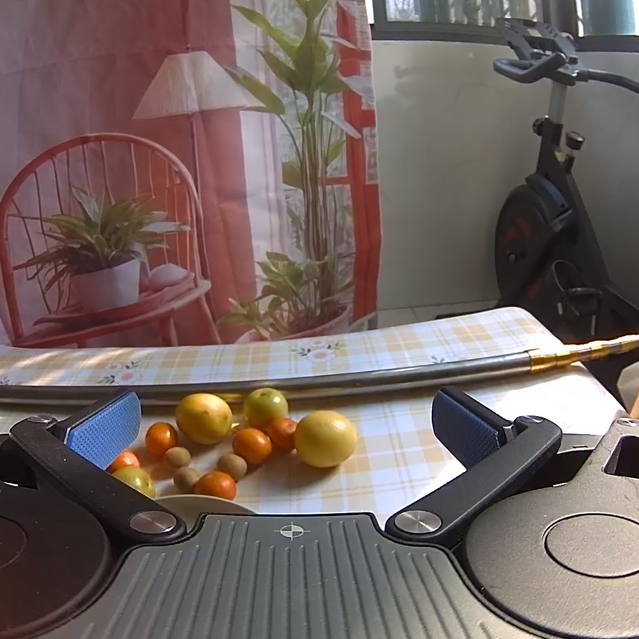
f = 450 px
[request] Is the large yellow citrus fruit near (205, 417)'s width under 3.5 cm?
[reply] No
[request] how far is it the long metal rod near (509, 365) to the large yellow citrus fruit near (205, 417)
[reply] 35.9 cm
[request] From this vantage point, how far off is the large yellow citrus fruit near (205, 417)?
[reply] 43.8 cm
